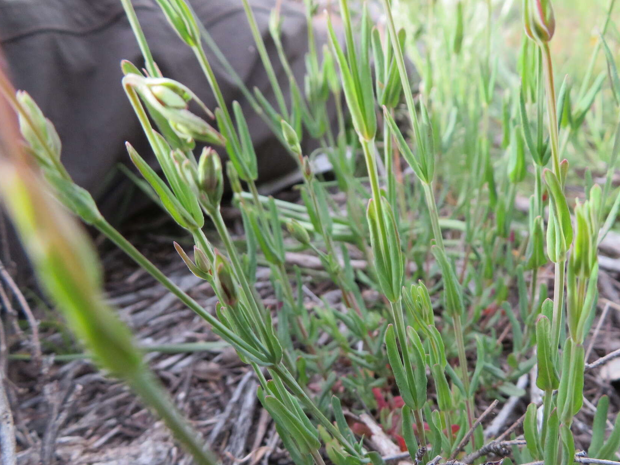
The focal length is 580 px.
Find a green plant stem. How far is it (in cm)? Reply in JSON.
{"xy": [416, 412], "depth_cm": 17.2}
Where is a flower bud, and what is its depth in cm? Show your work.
Pixel: (37, 129)
Endpoints: (19, 91), (51, 163)
Apparent span = sqrt((51 - 19)**2 + (163 - 91)**2) = 79 px
Actual span ~ 1.6 cm
Distance from the camera = focal length * actual span / apparent span = 580 * 1.6 / 79 = 11.7 cm
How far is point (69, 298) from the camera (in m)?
0.08
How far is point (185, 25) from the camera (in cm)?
17.9
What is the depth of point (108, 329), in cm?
8.1
